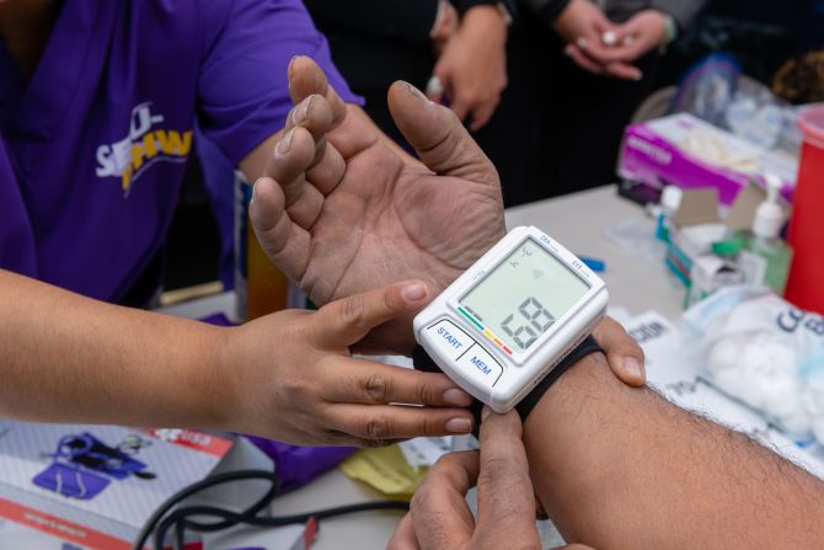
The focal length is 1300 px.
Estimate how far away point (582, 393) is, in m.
1.133
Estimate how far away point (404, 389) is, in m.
1.010
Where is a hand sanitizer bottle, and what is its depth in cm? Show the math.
Pixel: (769, 241)
Edge pixels: (770, 174), (770, 288)
Apparent span = 288 - 174 = 114 px
Actual span ≈ 13.0 cm
Depth = focal length * actual span / apparent span = 1300 * 13.0 / 114 = 148.2 cm
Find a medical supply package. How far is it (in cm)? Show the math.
Pixel: (699, 158)
Edge pixels: (621, 145), (797, 171)
Apparent span = sqrt((797 - 621)^2 + (171 - 145)^2) = 178 px
Actual span ≈ 23.6 cm
Depth = focal length * actual span / apparent span = 1300 * 23.6 / 178 = 172.4 cm
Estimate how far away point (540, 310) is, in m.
1.061
